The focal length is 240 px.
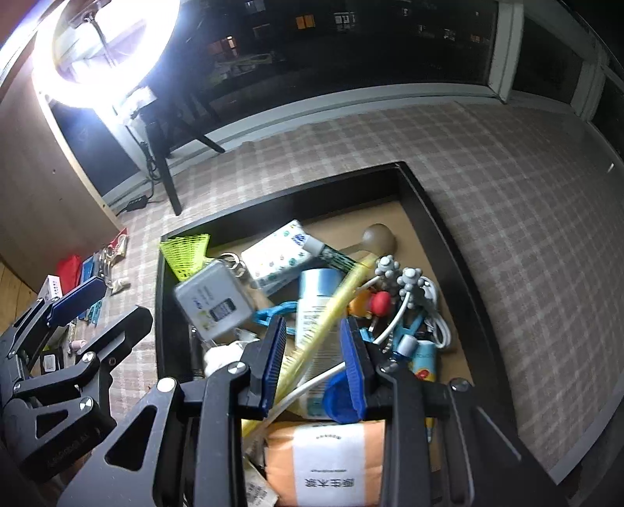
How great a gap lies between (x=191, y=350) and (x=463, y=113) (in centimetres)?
59.5

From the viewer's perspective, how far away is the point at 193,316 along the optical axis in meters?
0.207

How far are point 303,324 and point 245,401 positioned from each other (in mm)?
133

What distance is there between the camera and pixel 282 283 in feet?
0.758

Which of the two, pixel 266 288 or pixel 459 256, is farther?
pixel 266 288

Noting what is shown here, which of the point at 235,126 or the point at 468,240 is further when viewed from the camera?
the point at 235,126

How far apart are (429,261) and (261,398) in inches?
8.57

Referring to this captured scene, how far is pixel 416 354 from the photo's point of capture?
17.4 centimetres

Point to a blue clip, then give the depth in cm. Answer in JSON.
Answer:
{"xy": [338, 397], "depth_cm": 15.8}

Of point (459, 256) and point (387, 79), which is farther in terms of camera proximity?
point (387, 79)

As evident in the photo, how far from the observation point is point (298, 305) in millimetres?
210

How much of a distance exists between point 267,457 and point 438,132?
47.4cm

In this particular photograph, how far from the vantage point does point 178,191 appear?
1.157 feet

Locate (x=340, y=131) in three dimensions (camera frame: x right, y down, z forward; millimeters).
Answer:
(43, -206, 347)

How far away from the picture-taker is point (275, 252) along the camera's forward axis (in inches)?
9.12

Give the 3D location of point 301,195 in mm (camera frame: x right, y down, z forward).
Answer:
(-12, -68, 250)

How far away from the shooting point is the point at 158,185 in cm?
37.8

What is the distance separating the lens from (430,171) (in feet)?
0.933
